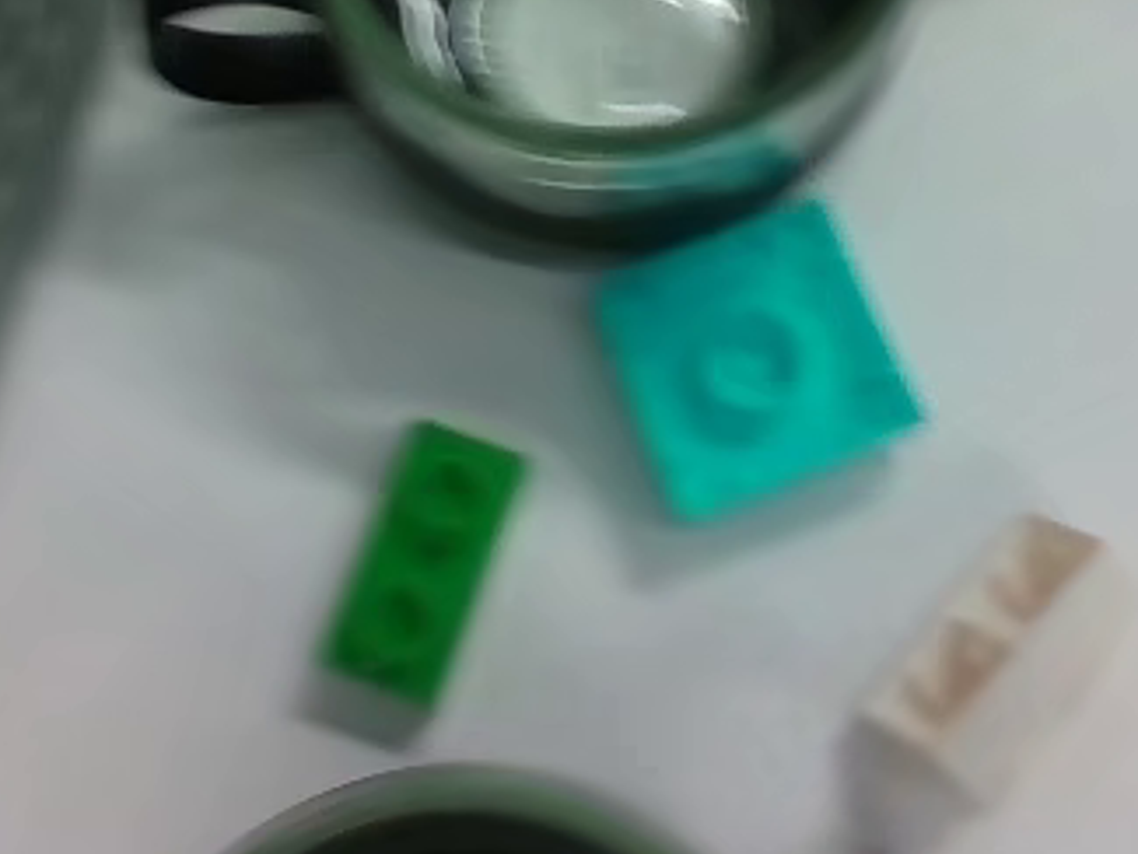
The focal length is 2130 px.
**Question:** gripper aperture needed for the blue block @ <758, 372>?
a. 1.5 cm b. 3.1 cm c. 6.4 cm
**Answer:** b

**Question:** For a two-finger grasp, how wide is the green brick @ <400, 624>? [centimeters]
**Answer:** 1.4 cm

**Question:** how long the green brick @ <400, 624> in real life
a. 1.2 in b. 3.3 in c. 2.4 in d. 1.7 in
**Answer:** a

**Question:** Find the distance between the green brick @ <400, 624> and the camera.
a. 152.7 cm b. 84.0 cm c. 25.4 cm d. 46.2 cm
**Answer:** c

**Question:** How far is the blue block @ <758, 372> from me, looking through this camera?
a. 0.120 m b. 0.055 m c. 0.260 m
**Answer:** c

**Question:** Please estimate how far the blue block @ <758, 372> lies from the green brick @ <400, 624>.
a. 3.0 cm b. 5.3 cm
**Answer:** b

